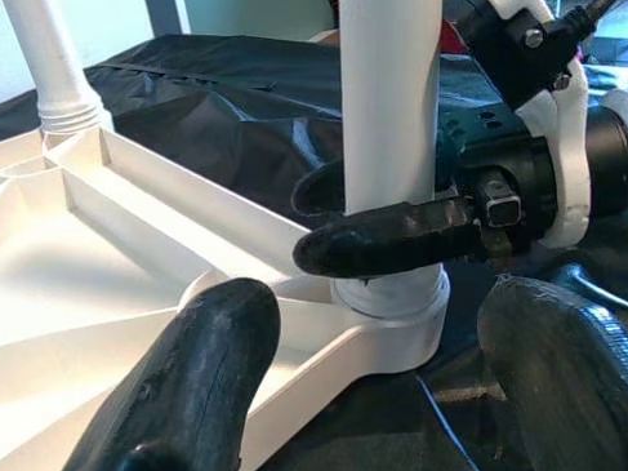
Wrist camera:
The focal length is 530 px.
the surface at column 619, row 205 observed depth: 211 mm.
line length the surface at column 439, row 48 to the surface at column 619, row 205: 102 mm.
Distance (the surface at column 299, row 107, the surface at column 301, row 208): 261 mm.
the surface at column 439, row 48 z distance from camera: 186 mm.
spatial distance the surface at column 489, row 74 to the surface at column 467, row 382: 129 mm.
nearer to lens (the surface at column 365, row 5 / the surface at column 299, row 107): The surface at column 365, row 5.
